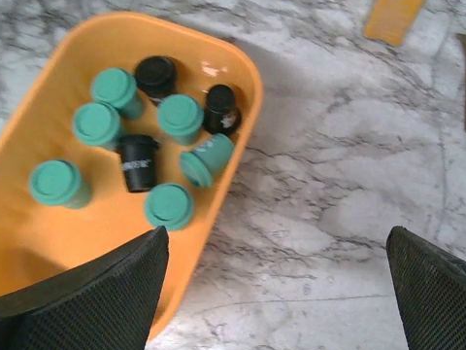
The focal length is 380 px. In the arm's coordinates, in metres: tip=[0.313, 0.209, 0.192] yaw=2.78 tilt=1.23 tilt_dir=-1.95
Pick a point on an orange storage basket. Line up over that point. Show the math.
Orange storage basket: pixel (25, 240)
Where the gripper would land: (267, 288)
Error right in the picture ≈ -0.196 m
Error up in the picture ≈ 0.035 m
Picture right, in the arm's axes = (cos(yaw), sin(yaw)) = (cos(2.78), sin(2.78)) = (-0.935, 0.354)
Picture up, in the arm's axes = (-sin(yaw), cos(yaw)) = (-0.354, -0.935)
Move = error right × picture right + error up × picture up = -0.196 × (-0.935, 0.354) + 0.035 × (-0.354, -0.935) = (0.171, -0.102) m
New position = tip + move = (0.313, 0.209) + (0.171, -0.102) = (0.484, 0.107) m
Length of the move = √(0.171² + (-0.102)²) = 0.199 m
Already lined up (within 0.02 m)? 0.199 ≥ 0.02, so no
